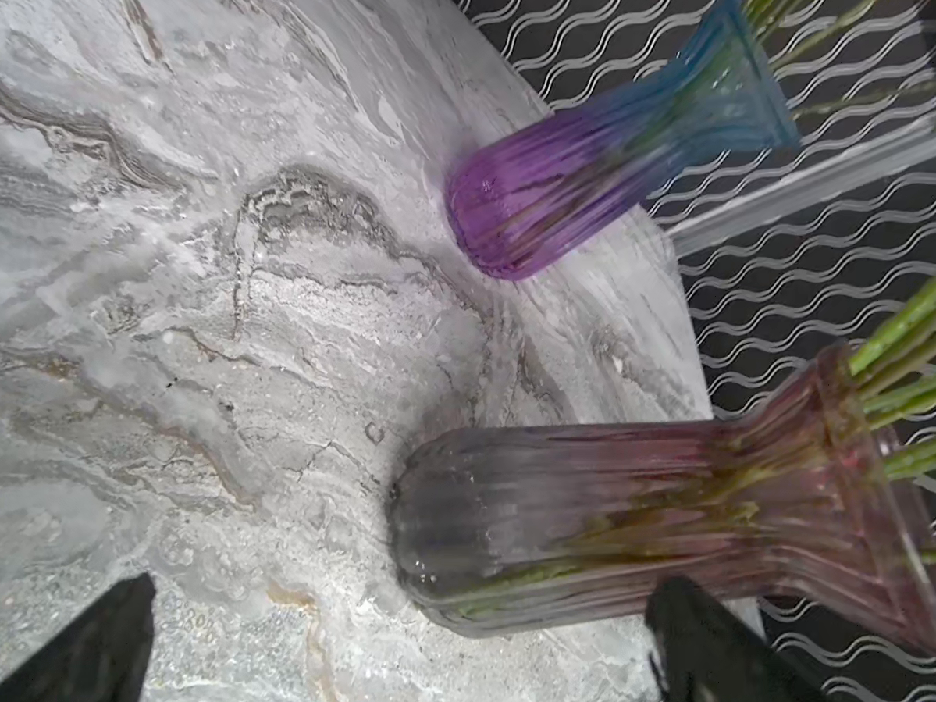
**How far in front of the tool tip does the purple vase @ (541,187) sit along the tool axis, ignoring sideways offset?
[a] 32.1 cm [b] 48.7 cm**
[a] 32.1 cm

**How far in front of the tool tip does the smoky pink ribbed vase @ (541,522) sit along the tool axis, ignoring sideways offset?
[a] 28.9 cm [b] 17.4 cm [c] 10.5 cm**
[c] 10.5 cm

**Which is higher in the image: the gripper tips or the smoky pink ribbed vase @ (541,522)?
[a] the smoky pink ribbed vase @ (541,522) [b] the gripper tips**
[a] the smoky pink ribbed vase @ (541,522)

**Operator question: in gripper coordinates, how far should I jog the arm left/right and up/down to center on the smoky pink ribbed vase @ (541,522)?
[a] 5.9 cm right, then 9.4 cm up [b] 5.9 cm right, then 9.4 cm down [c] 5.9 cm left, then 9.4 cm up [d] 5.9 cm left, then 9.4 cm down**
[b] 5.9 cm right, then 9.4 cm down

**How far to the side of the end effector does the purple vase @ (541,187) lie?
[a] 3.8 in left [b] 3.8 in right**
[b] 3.8 in right

